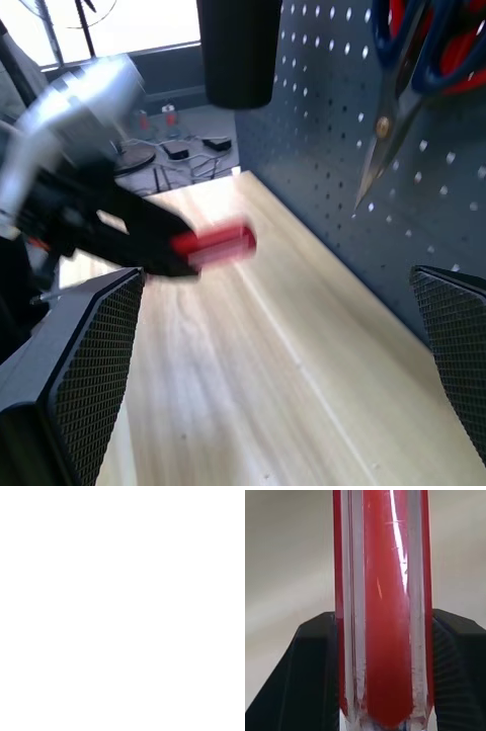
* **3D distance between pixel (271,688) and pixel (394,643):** 28 mm
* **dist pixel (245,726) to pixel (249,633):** 154 mm
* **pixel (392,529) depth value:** 88 mm
